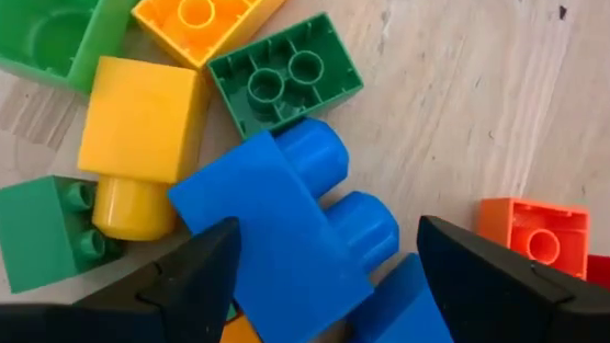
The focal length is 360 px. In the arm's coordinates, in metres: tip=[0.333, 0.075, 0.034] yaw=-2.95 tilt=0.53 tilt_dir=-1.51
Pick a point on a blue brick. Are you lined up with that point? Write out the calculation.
Blue brick: at (269, 233)
Going straight down, the gripper lands at: (324, 230)
Error right in the image ≈ -0.017 m
Error up in the image ≈ -0.001 m
Image right, in the arm's axes = (cos(yaw), sin(yaw)) = (cos(-2.95), sin(-2.95)) = (-0.982, -0.190)
Image up, in the arm's axes = (-sin(yaw), cos(yaw)) = (0.190, -0.982)
Move = error right * image right + error up * image up = -0.017 * (-0.982, -0.190) + (-0.001) * (0.190, -0.982) = (0.017, 0.004) m
Target = tip + move = (0.333, 0.075) + (0.017, 0.004) = (0.350, 0.079) m
Length of the move = sqrt(0.017^2 + 0.004^2) = 0.017 m
Lined up (within 0.02 m)? 0.017 < 0.02, so yes
